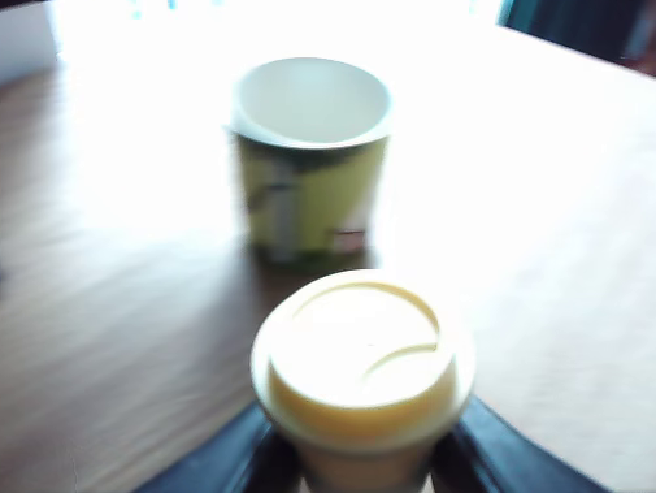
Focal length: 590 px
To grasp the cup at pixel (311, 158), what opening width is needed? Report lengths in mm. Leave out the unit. 63
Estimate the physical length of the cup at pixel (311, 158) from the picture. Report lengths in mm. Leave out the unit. 100
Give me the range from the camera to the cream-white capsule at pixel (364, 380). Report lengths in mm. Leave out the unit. 88
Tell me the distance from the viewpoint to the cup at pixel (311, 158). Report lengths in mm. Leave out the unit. 239
